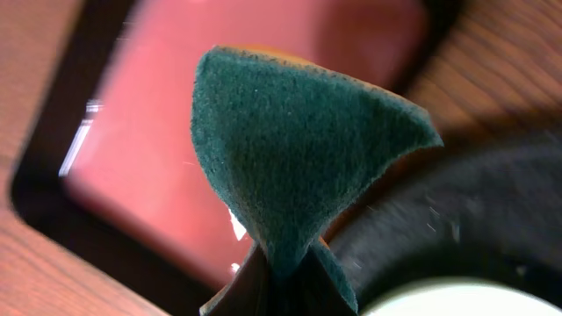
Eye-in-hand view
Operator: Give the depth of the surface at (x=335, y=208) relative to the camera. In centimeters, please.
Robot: Depth: 7.6 cm.
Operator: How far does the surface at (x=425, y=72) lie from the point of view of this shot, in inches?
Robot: Depth: 7.4 in.
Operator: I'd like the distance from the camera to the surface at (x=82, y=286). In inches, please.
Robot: The camera is 10.0 in from the surface at (x=82, y=286).
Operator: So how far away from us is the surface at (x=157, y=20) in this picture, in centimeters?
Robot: Its depth is about 19.7 cm.
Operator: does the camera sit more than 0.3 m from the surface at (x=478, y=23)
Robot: no
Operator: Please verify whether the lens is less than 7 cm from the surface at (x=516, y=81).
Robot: no
